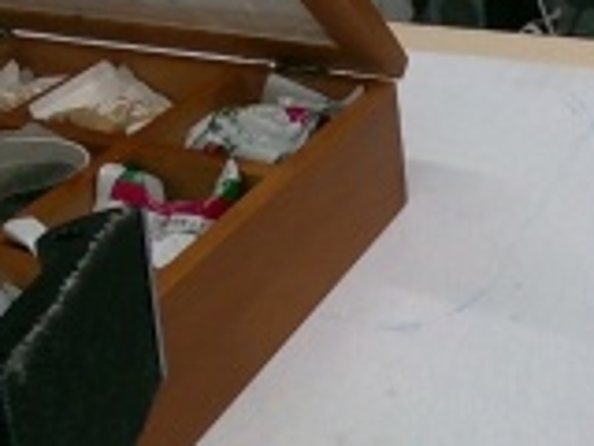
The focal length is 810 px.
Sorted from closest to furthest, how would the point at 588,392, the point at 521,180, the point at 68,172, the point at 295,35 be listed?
the point at 588,392 → the point at 68,172 → the point at 295,35 → the point at 521,180

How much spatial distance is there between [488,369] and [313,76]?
12.8 cm

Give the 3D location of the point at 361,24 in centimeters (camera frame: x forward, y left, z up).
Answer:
(27.2, -2.2, 6.5)

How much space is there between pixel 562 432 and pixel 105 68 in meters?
0.23

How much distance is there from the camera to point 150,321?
109 mm

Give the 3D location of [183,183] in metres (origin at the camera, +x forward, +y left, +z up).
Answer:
(0.266, 0.036, 0.012)

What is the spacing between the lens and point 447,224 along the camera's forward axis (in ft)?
0.98

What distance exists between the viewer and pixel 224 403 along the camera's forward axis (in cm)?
23.7

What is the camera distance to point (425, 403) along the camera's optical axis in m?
0.23

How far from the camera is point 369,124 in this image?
27.7 centimetres

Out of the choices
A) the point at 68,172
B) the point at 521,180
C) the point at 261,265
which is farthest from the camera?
the point at 521,180

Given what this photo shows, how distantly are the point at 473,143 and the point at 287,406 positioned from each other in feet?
0.53

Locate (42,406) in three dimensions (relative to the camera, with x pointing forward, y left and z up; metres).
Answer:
(0.080, 0.025, -0.018)

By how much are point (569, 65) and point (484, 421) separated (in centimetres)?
23.3

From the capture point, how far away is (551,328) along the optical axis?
24.2 centimetres

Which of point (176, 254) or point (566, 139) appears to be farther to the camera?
point (566, 139)

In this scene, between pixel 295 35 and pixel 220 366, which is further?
pixel 295 35

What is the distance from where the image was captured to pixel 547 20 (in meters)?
1.66

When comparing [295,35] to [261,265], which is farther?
[295,35]

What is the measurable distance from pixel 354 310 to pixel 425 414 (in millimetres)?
53

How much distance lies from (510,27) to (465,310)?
1.50 metres

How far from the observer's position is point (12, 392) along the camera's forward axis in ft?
0.25

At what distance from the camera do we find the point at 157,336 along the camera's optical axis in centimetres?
11.4
